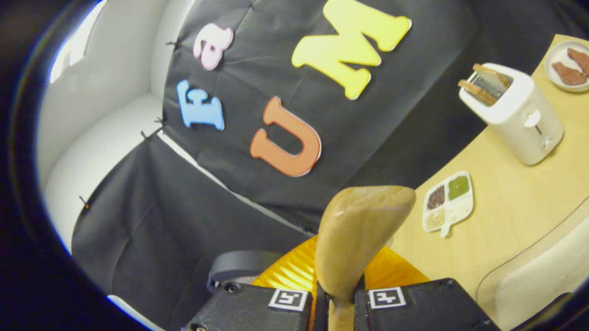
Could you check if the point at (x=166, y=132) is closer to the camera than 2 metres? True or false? true
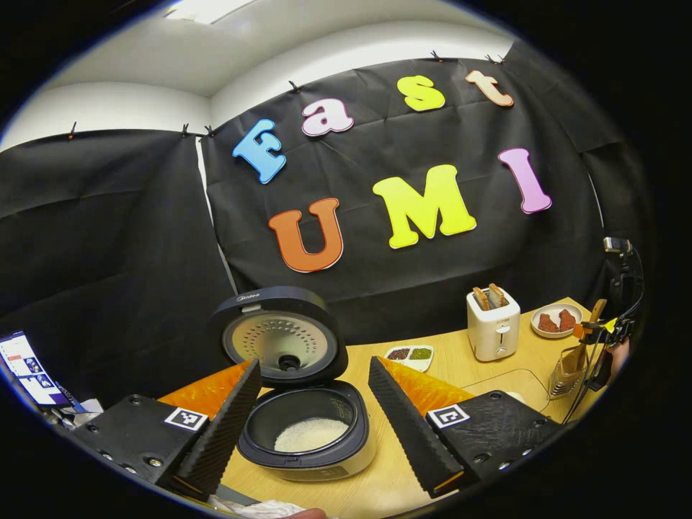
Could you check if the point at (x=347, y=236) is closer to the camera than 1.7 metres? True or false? true
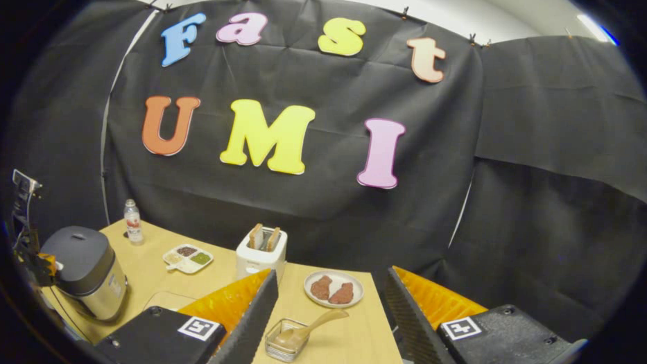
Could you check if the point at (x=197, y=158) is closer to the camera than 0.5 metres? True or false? false
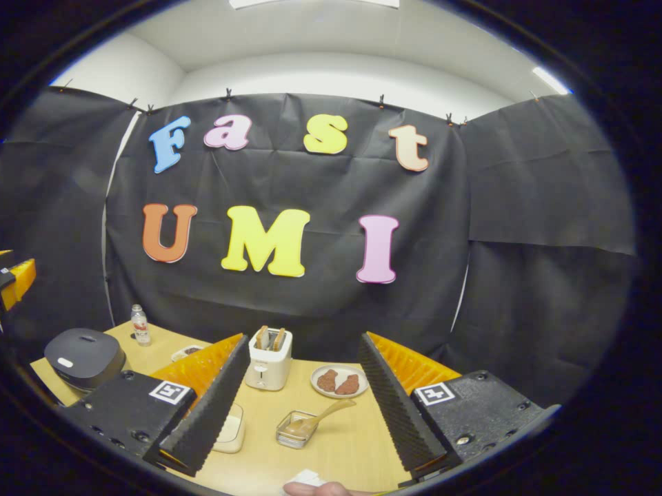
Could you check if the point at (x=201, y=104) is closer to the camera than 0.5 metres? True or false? false
